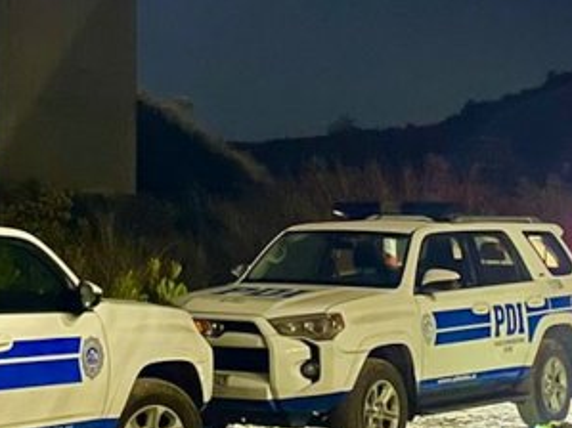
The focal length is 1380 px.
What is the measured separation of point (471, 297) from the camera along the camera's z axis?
1137 cm

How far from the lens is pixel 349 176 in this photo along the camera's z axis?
23866 mm

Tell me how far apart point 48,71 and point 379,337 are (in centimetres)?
1375

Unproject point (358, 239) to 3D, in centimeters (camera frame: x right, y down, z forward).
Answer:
(60, 22, 1151)

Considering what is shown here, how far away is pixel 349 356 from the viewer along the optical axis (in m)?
10.1

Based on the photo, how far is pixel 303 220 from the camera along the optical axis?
2225cm

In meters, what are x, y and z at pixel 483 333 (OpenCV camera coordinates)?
(1.63, 0.99, 11.43)

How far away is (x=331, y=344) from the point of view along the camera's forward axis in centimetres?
994

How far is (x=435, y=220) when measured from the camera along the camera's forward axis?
11.7 metres

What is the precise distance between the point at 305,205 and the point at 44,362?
14632 mm

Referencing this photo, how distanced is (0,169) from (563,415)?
1237 centimetres

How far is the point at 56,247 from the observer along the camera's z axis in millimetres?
17266

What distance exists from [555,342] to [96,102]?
1272 centimetres

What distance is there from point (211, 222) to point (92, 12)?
4.28m

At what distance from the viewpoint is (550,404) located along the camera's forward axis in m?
12.2

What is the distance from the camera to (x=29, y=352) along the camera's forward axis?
318 inches

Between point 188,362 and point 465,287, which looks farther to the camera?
point 465,287

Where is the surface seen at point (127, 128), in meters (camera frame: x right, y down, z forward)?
(-2.78, -1.48, 24.23)

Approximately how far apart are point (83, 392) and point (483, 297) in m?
4.23
